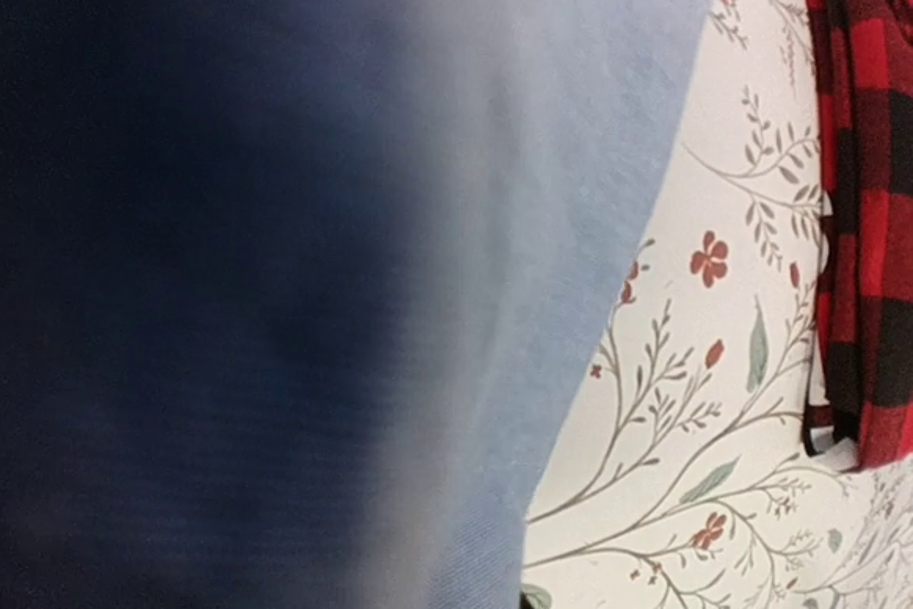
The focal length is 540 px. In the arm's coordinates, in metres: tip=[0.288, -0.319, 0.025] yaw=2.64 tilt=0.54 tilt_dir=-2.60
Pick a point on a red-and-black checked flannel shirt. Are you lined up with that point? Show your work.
Red-and-black checked flannel shirt: at (855, 187)
Spot straight below the gripper: (379, 463)
Error right in the picture ≈ 0.168 m
Error up in the picture ≈ 0.069 m
Picture right, in the arm's axes = (cos(yaw), sin(yaw)) = (cos(2.64), sin(2.64)) = (-0.877, 0.481)
Picture up, in the arm's axes = (-sin(yaw), cos(yaw)) = (-0.481, -0.877)
Move = error right × picture right + error up × picture up = 0.168 × (-0.877, 0.481) + 0.069 × (-0.481, -0.877) = (-0.181, 0.020) m
New position = tip + move = (0.288, -0.319) + (-0.181, 0.020) = (0.107, -0.299) m
Distance to move = √((-0.181)² + 0.020²) = 0.182 m
Lined up (within 0.02 m)? 0.182 ≥ 0.02, so no
